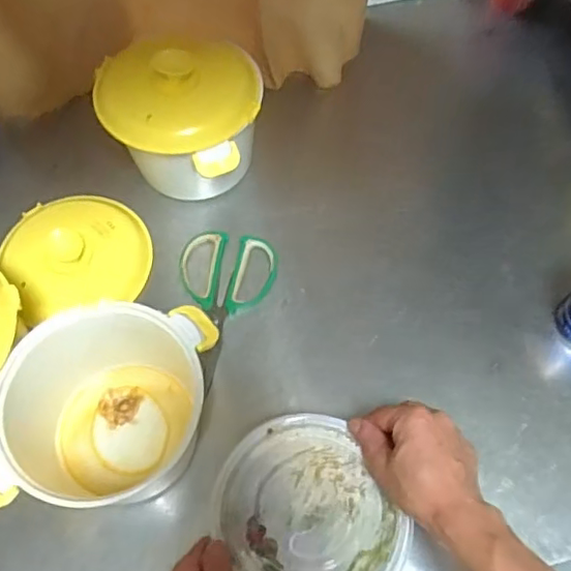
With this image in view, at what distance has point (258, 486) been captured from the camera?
53.0 cm

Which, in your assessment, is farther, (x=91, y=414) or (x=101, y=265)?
(x=101, y=265)

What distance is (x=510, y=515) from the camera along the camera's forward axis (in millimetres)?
578

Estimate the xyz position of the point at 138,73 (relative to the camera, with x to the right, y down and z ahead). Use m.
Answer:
(-0.153, -0.220, 0.636)

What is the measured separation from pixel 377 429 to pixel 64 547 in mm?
312

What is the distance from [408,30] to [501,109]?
0.192m

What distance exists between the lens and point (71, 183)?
0.854 m

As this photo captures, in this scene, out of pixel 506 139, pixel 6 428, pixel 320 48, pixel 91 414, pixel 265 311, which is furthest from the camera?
pixel 506 139

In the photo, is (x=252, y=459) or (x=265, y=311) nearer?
(x=252, y=459)

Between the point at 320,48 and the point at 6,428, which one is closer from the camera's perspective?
the point at 6,428

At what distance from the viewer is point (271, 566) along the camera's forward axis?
19.66 inches

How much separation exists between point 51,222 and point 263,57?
0.340 m

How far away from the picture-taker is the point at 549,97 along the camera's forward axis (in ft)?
2.771

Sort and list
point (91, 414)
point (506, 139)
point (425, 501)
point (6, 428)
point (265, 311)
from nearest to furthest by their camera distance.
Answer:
1. point (425, 501)
2. point (6, 428)
3. point (91, 414)
4. point (265, 311)
5. point (506, 139)

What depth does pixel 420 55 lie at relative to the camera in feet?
3.028

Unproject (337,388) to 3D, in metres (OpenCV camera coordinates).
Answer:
(0.054, 0.107, 0.634)

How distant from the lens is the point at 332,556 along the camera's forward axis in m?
0.503

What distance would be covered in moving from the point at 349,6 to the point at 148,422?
1.783ft

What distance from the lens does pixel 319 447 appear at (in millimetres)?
550

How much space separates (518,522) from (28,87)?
0.758 m

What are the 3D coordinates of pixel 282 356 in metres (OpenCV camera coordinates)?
(-0.003, 0.075, 0.652)

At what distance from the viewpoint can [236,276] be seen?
0.682 meters

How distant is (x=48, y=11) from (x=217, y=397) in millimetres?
503
